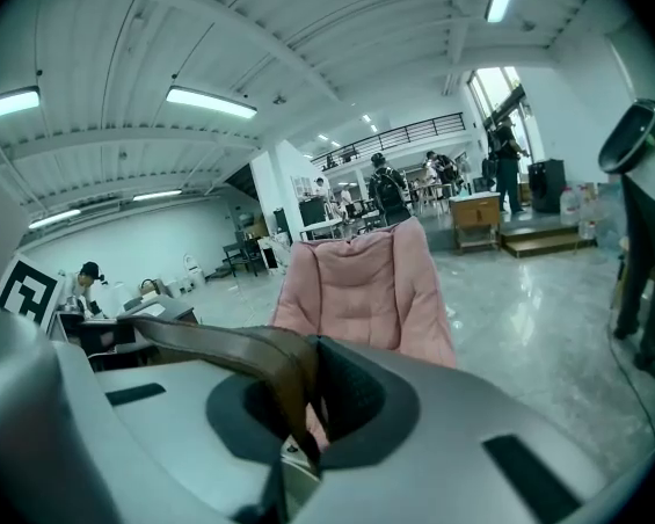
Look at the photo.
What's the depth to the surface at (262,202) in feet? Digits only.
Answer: 12.4
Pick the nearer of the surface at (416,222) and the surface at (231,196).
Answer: surface at (416,222)
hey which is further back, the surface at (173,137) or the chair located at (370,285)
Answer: surface at (173,137)
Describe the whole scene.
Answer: The view looks across a spacious room with a shiny gray floor, white walls and a white ceiling with long bright lights. People stand or work in different parts of the room, and a railing runs along an upper level at the back. Smooth gray equipment and a brown strap fill the foreground, with an upholstered chair just beyond them.
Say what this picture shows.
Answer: A wide-angle view of a large white indoor workspace with a padded seat in the middle, several people around the room, and pale gray equipment with a brown strap up close.
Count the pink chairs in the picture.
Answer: There is one pink chair.
